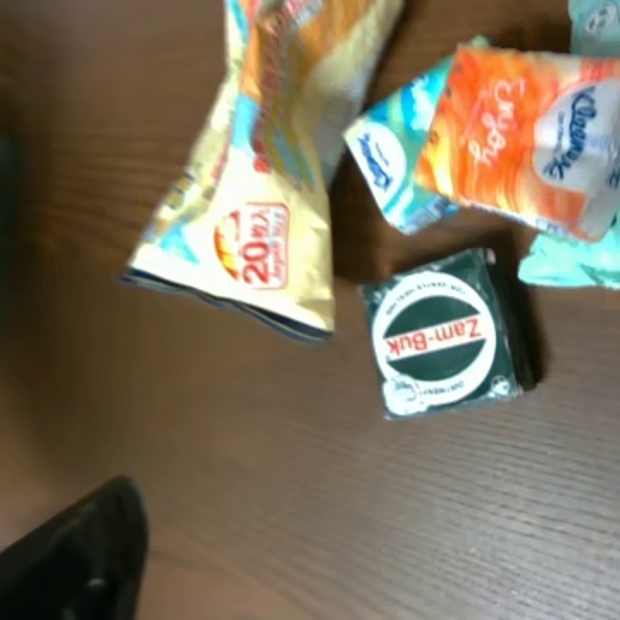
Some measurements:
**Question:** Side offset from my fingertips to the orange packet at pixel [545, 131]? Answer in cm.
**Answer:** Right 5.3 cm.

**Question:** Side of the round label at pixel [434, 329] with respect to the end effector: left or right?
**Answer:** Right.

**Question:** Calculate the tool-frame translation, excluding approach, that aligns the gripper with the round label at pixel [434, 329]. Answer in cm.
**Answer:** Right 2.3 cm, down 3.5 cm.

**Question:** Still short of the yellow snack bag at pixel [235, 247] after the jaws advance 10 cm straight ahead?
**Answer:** Yes.

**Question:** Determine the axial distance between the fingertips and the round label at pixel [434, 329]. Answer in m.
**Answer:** Approx. 0.139 m.

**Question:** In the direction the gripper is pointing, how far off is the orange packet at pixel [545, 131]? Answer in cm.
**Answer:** Approx. 11.4 cm.

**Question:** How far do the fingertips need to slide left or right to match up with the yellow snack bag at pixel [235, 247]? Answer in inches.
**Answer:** Left 2.4 in.

